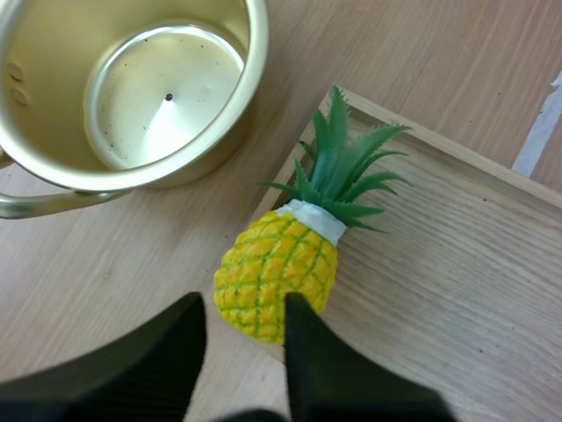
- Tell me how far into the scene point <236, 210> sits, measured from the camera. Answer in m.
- The depth is 0.23 m.
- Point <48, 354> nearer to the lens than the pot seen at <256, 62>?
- No.
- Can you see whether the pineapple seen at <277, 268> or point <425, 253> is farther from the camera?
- I think point <425, 253>.
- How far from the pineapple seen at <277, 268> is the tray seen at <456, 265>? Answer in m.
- Around 0.12 m.
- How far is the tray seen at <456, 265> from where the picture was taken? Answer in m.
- About 0.20 m from the camera.
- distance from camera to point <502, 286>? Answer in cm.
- 20 cm or so.
